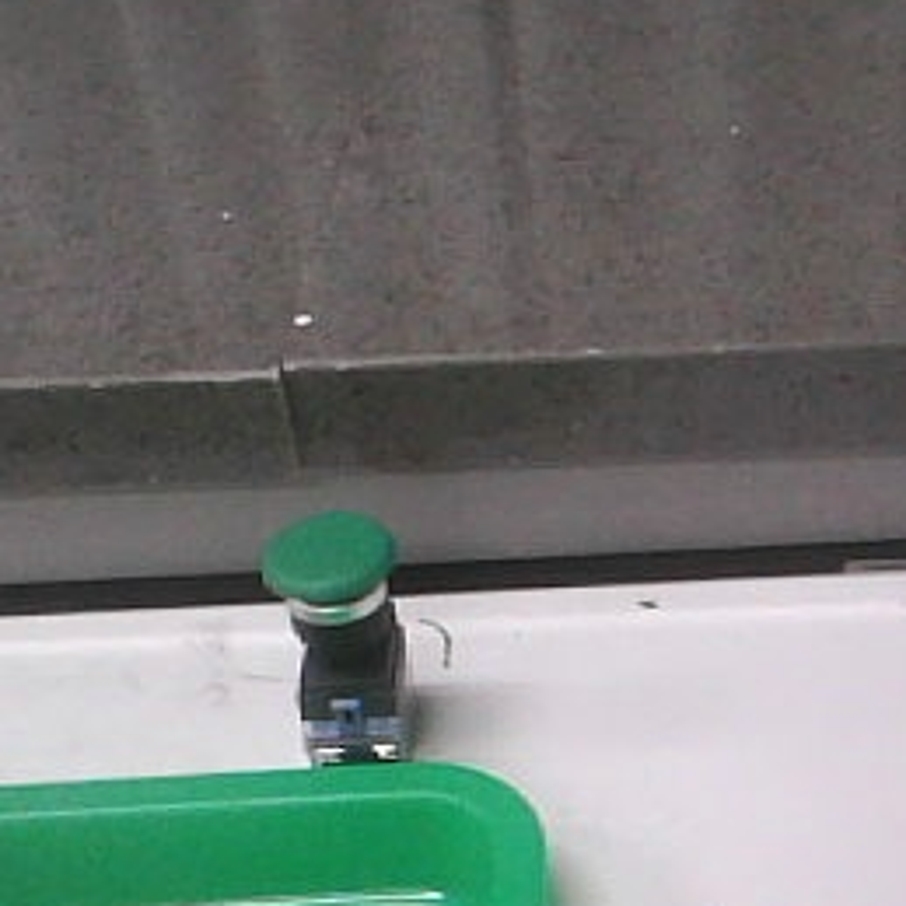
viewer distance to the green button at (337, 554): 490 millimeters.
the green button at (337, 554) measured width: 37 millimeters.
